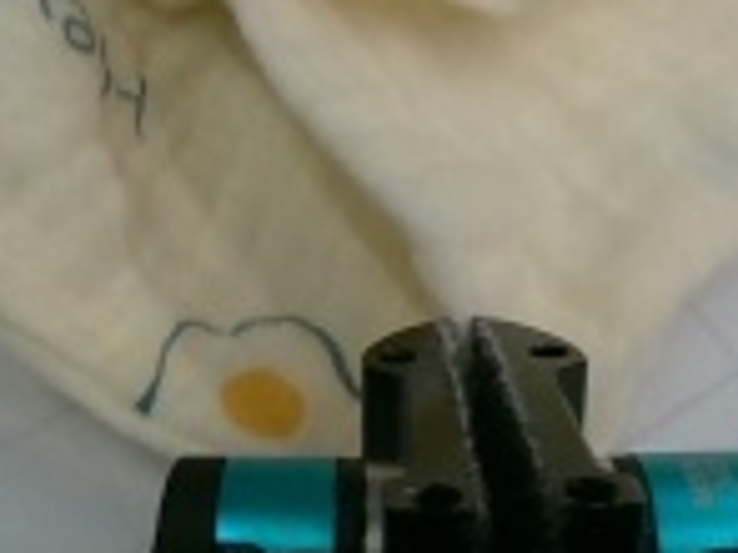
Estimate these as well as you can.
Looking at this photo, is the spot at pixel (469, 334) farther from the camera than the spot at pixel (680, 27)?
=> No.
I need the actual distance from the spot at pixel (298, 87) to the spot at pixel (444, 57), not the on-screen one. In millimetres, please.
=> Measured in 3D, the distance from the spot at pixel (298, 87) to the spot at pixel (444, 57) is 22 mm.
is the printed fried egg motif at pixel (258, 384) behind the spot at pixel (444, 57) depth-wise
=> No.
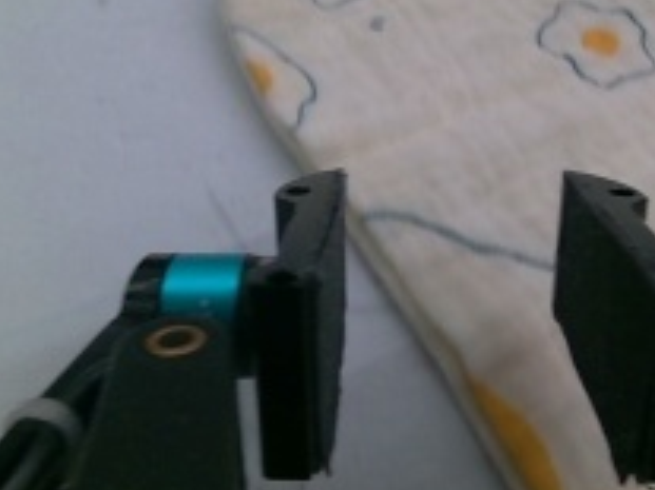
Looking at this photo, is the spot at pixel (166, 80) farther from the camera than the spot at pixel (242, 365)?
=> Yes.
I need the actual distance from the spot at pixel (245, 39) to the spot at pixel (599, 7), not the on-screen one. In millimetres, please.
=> Measured in 3D, the distance from the spot at pixel (245, 39) to the spot at pixel (599, 7) is 89 mm.
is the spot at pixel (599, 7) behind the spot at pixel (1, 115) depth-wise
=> Yes.
